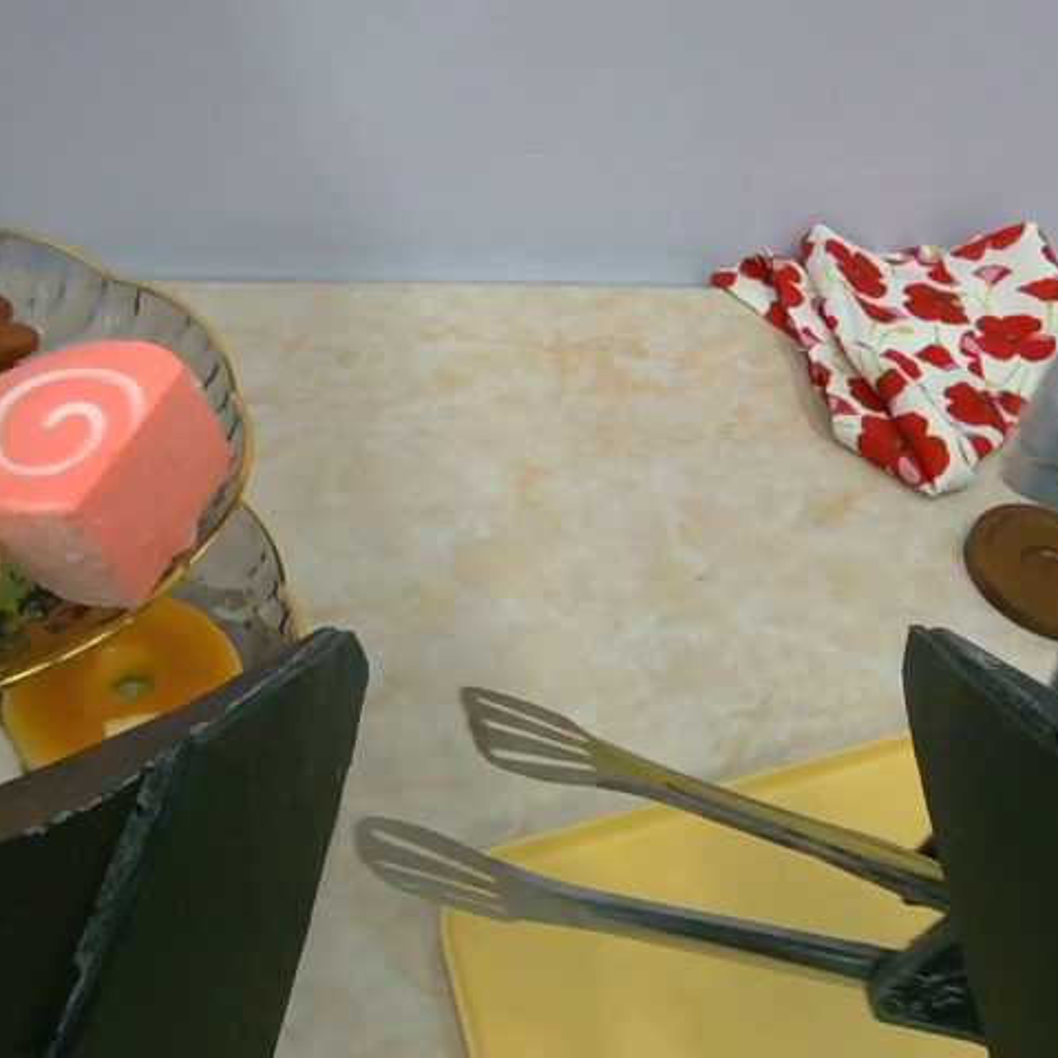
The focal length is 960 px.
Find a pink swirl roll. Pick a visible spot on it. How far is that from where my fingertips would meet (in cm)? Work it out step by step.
Where the fingertips would meet: pixel (629, 652), depth ≈ 14.9 cm
Pink swirl roll: pixel (89, 449), depth ≈ 21.4 cm
Forward = object depth − fingertip depth = 21.4 − 14.9 = 6.5 cm
Right of the fingertips ≈ -12.2 cm
Down from the fingertips ≈ -3.7 cm
Total distance = √(forward² + right² + down²) = √(6.5² + (-12.2)² + (-3.7)²) = 14.3 cm
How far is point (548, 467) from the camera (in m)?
0.61
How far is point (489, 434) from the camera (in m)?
0.62
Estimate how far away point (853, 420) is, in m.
0.66
